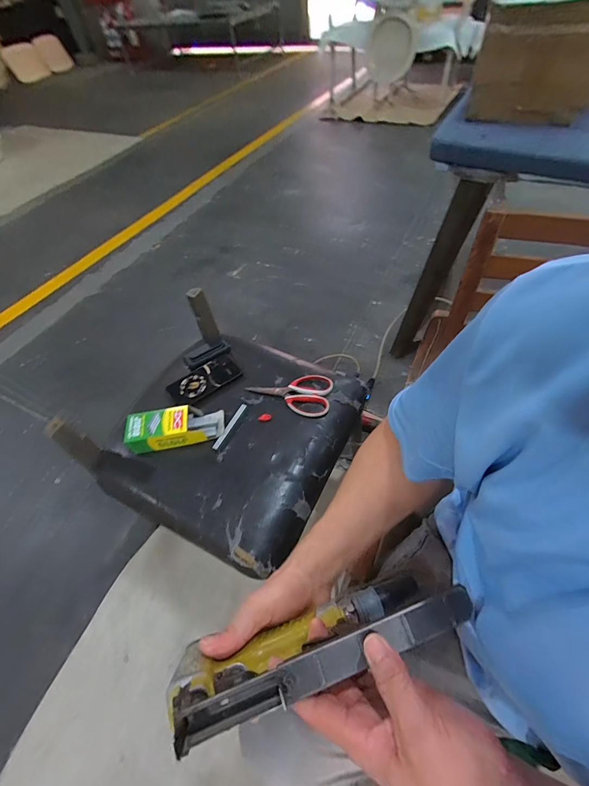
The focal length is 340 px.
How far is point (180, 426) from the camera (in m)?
0.645
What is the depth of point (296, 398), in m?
0.712
